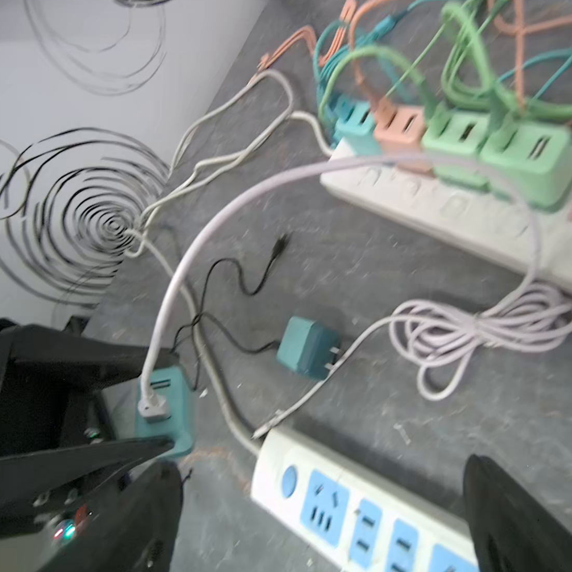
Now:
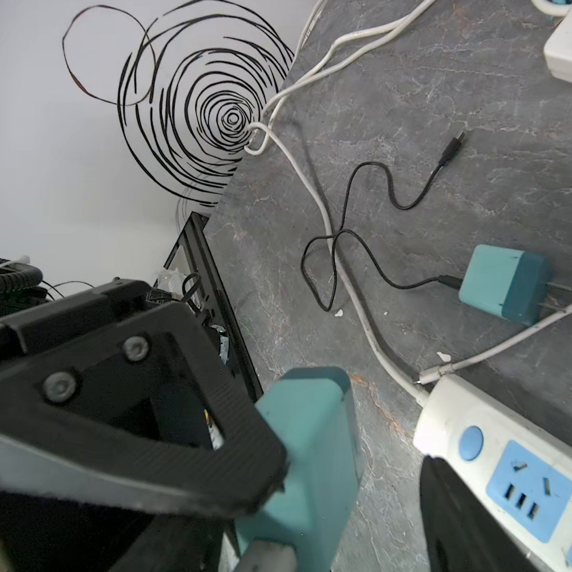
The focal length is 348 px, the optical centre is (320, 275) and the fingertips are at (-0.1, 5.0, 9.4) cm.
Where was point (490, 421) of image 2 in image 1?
[300, 457]
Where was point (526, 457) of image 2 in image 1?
[322, 480]
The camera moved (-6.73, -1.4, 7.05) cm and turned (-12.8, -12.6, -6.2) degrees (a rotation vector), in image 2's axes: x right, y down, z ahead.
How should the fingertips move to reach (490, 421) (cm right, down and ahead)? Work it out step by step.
Match in image 1: (300, 457)
Lens distortion: small
With the camera's turn undone = (300, 457) rotated by (12.8, 12.6, 6.2) degrees = (362, 369)
Parallax in x = 362 - 490 = -128 px
Pixels from centre = 362 - 320 = 42 px
Depth = (focal length * move right - pixels from centre * move ahead) / parallax = (348 * (-6.73) - 42 * 7.05) / (-128) = (-2342.04 - 296.1) / (-128) = -2638.14 / (-128) = 20.6 cm
Right of the camera ≈ 10.1 cm
Down from the camera ≈ 8.1 cm
Offset = (right, down, depth) - fingertips = (10.1, 8.1, 20.6) - (-0.1, 5.0, 9.4) = (10.2, 3.1, 11.2) cm
Is that point where the fingertips would close? no
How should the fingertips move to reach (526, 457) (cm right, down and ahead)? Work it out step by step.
Match in image 1: (322, 480)
Lens distortion: small
With the camera's turn undone = (322, 480) rotated by (12.8, 12.6, 6.2) degrees = (379, 392)
Parallax in x = 379 - 526 = -147 px
Pixels from centre = 379 - 320 = 59 px
Depth = (focal length * move right - pixels from centre * move ahead) / parallax = (348 * (-6.73) - 59 * 7.05) / (-147) = (-2342.04 - 415.95) / (-147) = -2757.99 / (-147) = 18.8 cm
Right of the camera ≈ 11.2 cm
Down from the camera ≈ 9.2 cm
Offset = (right, down, depth) - fingertips = (11.2, 9.2, 18.8) - (-0.1, 5.0, 9.4) = (11.3, 4.2, 9.4) cm
Is that point where the fingertips would close? no
